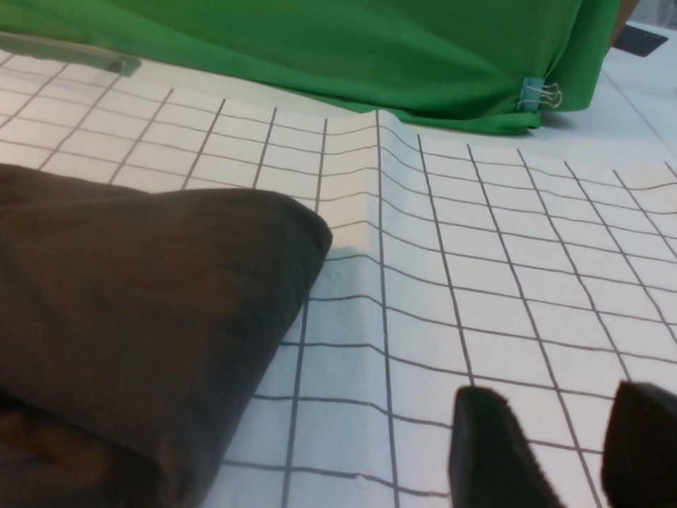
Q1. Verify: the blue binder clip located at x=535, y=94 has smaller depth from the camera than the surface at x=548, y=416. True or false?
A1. false

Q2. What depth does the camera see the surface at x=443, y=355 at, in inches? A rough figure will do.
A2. 14 inches

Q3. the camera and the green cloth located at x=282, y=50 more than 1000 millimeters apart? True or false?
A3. false

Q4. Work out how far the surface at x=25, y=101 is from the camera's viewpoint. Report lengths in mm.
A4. 514 millimeters

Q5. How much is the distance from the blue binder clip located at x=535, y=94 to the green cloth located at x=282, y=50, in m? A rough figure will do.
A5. 0.25 meters

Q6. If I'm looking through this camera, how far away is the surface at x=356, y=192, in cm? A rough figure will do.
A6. 47 centimeters

